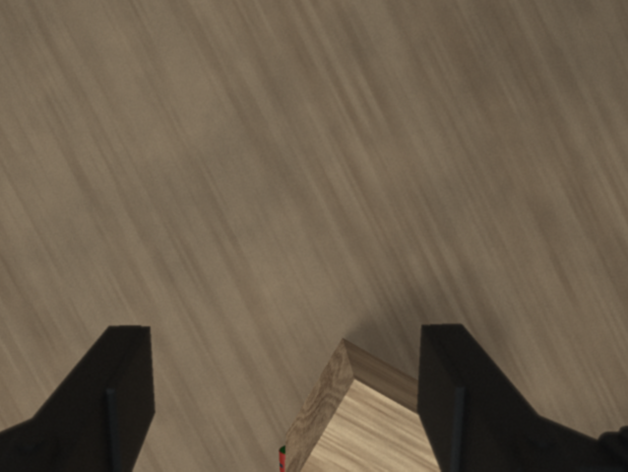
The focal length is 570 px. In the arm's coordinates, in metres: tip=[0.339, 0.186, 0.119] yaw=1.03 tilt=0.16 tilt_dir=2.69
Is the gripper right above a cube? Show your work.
Cube: pixel (359, 420)
Where the gripper would land: (289, 262)
Gap right in the picture: about 0.031 m
Gap up in the picture: about -0.057 m
Picture right, in the arm's axes = (cos(yaw), sin(yaw)) = (cos(1.03), sin(1.03)) = (0.515, 0.857)
Picture up, in the arm's axes = (-sin(yaw), cos(yaw)) = (-0.857, 0.515)
Move = gap right * picture right + gap up * picture up = 0.031 * (0.515, 0.857) + (-0.057) * (-0.857, 0.515) = (0.065, -0.003) m
Target = tip + move = (0.339, 0.186) + (0.065, -0.003) = (0.404, 0.183) m
Distance to move = sqrt(0.065^2 + (-0.003)^2) = 0.065 m
Lined up (within 0.02 m)? 0.065 >= 0.02, so no
